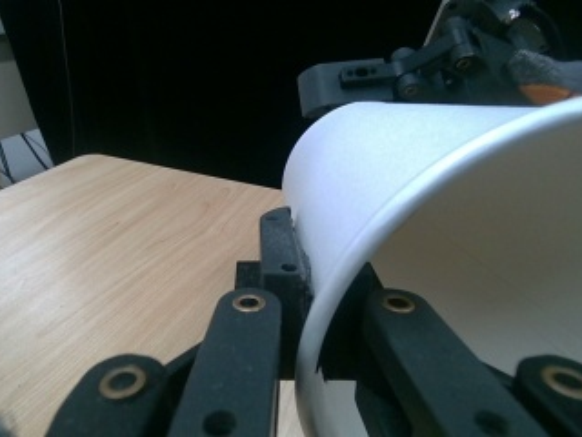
**Question:** Is point (2, 50) at a shallower depth than point (84, 243)?
**Answer:** no

**Question:** How far from the camera would you say point (355, 255) is? Report lengths in cm.
**Answer:** 7.0cm

**Question:** Say the depth of point (53, 365). Report lengths in cm.
**Answer:** 23.6cm

**Question:** how far point (2, 50) from point (479, 62)
Report lengths in cm.
**Answer:** 164.4cm

**Question:** how far away is point (501, 144) from the camera in this shot
Report lengths in cm.
**Answer:** 6.7cm

**Question:** Is it more than 5cm from the camera to point (448, 179)?
**Answer:** yes

**Question:** Point (355, 255) is how far from point (84, 243)? Report lengths in cm.
**Answer:** 35.0cm

**Question:** Less than 11cm from the camera: is that where point (479, 62) is?
**Answer:** no

